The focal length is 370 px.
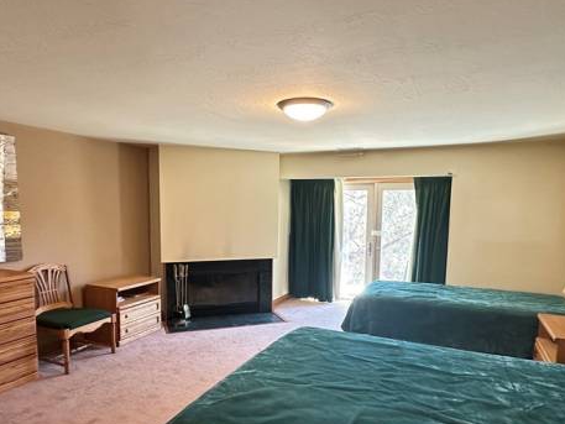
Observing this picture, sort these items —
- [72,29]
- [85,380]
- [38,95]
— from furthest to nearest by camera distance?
[85,380], [38,95], [72,29]

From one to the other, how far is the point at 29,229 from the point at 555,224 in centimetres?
551

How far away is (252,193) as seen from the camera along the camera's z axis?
515cm

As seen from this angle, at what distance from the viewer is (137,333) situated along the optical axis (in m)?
4.13

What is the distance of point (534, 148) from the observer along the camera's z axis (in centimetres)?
428

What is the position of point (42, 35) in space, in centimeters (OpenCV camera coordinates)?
(-103, -75, 162)

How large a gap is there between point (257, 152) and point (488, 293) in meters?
3.28

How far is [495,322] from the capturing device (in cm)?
335

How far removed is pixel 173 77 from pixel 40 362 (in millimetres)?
3118

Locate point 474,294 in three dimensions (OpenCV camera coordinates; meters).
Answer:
(2.02, 0.89, 3.94)

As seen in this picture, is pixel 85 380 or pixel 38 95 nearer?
pixel 38 95

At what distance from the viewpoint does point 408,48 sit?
176cm

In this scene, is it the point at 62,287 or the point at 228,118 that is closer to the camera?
the point at 228,118

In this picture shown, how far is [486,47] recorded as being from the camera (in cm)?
174

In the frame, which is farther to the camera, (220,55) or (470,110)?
(470,110)

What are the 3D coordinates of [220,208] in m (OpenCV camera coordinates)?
(-0.84, -0.03, 4.98)

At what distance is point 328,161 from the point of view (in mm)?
5327

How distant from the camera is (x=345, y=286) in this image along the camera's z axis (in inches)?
246

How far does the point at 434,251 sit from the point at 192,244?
11.0 feet

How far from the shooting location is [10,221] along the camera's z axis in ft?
11.0

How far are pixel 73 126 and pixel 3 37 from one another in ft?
6.66

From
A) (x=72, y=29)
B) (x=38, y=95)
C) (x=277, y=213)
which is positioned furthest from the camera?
(x=277, y=213)

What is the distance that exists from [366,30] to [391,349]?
1839 mm
